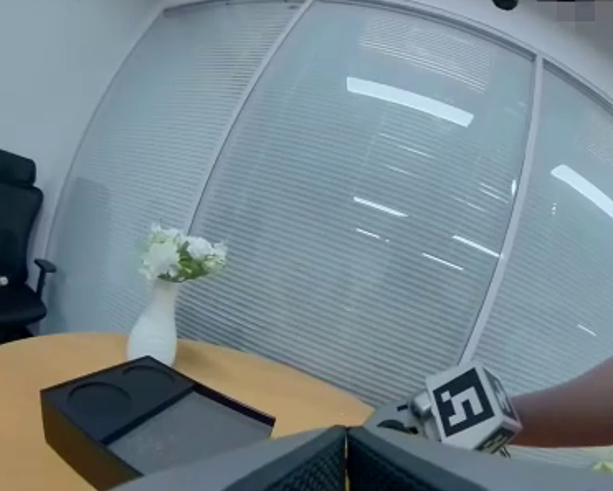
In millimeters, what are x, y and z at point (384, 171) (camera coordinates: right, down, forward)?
(259, -262, 844)

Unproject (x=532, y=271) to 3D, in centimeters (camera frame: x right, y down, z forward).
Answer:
(77.3, 4.9, 66.2)

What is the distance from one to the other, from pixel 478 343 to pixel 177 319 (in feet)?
3.650

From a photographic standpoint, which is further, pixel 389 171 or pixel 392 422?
pixel 389 171

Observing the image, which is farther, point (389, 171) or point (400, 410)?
point (389, 171)

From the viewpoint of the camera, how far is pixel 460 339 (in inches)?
26.79

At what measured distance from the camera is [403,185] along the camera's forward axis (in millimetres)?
820

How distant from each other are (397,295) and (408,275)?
75 millimetres

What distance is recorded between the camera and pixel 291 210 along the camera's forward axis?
884mm

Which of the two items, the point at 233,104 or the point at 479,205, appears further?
the point at 233,104

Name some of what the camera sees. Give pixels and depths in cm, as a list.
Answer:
- black sleeve (144, 422): 23.6 cm

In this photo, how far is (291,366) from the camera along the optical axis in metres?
0.783

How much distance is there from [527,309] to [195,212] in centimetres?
126.2

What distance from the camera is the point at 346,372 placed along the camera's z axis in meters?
0.739

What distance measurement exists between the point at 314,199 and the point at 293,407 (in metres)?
0.655

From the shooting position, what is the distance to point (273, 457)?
63 mm

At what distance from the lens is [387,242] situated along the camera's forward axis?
2.608 feet

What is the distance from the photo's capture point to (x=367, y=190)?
842mm
